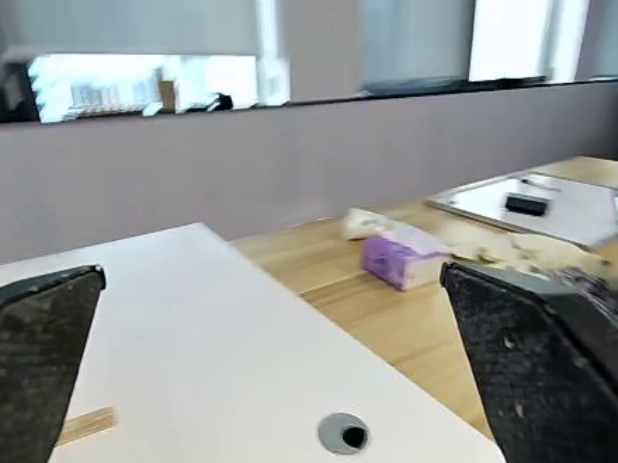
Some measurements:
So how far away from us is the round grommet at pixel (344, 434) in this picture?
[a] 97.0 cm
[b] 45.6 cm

b

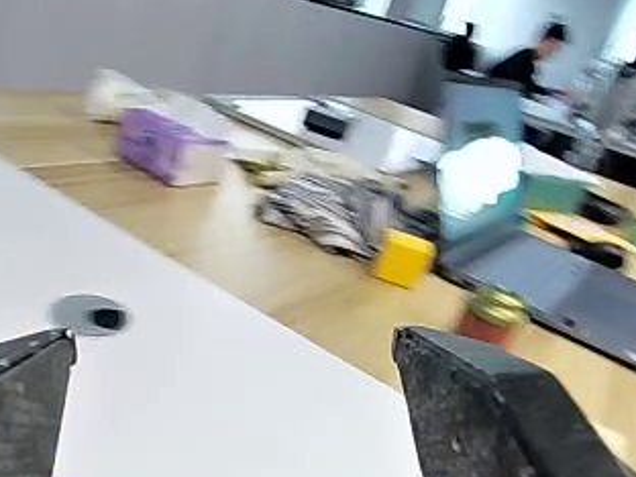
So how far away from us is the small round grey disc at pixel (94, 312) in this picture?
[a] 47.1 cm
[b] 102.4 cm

a

